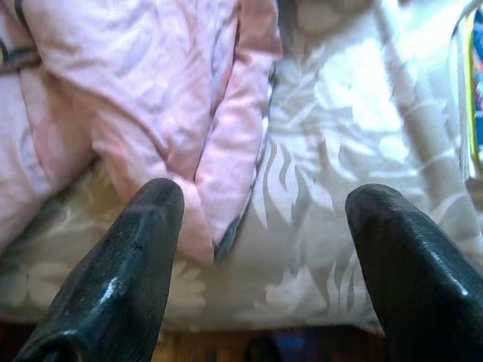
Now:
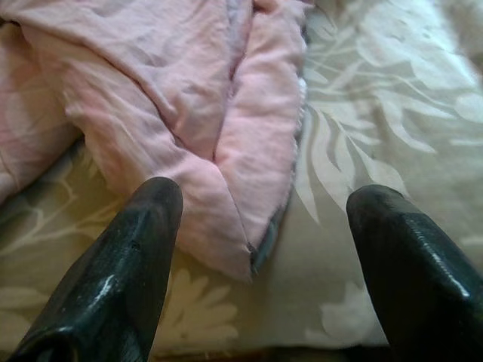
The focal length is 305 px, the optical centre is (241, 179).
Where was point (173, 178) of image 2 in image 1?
hidden
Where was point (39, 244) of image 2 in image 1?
[68, 233]
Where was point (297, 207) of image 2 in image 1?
[252, 216]
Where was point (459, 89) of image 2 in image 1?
[385, 132]
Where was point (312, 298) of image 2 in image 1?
[259, 280]
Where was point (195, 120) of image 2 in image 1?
[181, 154]
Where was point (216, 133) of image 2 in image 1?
[196, 162]
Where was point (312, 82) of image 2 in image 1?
[275, 119]
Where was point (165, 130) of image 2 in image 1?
[160, 162]
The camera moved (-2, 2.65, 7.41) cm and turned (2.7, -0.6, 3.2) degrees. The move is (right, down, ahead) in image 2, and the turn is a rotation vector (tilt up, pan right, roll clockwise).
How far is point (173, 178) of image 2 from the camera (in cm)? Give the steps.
In image 1: hidden, so can't triangulate
Estimated depth ≈ 15.0 cm
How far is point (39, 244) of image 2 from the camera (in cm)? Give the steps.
In image 1: (68, 233)
Lens distortion: small
With the camera's turn undone = (68, 233) rotated by (-2.7, 0.6, -3.2) degrees = (74, 257)
Disparity in x = 74 - 39 = 35 px
Pixels from centre = 74 - 241 = -167 px
Depth = (focal length × move right - pixels from centre × move ahead) / disparity = (305 × (-2) - (-167) × 7.41) / 35 = (-610 - (-1237.47)) / 35 = 627.47 / 35 = 17.9 cm
